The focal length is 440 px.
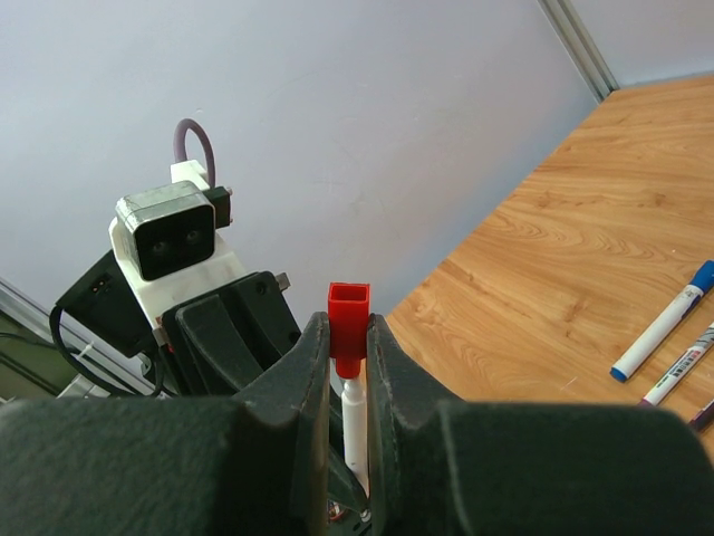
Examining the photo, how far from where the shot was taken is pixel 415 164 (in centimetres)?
80.4

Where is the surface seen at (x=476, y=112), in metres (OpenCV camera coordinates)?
(0.229, -0.284, 0.805)

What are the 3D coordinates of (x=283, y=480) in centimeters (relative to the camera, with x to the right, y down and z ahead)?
(-0.8, 2.6, 5.2)

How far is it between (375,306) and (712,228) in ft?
1.771

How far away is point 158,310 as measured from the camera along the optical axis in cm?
22.6

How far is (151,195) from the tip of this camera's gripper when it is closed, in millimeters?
129

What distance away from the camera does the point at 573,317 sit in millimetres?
491

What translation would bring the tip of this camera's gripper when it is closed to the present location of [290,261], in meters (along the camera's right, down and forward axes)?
(-0.109, -0.026, 0.648)

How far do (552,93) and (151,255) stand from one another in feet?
2.777

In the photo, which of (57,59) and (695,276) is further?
(57,59)

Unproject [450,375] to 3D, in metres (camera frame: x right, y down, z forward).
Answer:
(0.126, 0.144, 0.566)

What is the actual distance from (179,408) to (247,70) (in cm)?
75.6

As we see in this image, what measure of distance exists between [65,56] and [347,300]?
72.5cm

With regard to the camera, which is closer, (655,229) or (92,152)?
(655,229)

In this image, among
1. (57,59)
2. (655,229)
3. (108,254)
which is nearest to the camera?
(108,254)

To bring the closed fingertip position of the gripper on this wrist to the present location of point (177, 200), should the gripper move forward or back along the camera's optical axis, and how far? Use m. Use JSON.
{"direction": "forward", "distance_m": 0.067}

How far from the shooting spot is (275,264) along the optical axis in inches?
31.15

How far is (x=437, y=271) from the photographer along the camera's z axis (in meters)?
0.783

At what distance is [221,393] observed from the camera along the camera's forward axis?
0.701 ft

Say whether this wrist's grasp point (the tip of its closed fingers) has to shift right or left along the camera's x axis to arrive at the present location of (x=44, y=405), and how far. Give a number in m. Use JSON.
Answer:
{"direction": "left", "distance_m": 0.018}

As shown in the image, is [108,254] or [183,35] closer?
[108,254]

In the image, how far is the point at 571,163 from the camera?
0.725 metres

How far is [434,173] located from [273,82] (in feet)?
1.078

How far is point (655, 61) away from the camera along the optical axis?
72.0 centimetres

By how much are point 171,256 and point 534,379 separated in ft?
1.311

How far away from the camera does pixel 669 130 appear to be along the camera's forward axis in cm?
60.7

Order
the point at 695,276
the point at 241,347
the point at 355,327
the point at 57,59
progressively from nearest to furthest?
the point at 355,327 < the point at 241,347 < the point at 695,276 < the point at 57,59
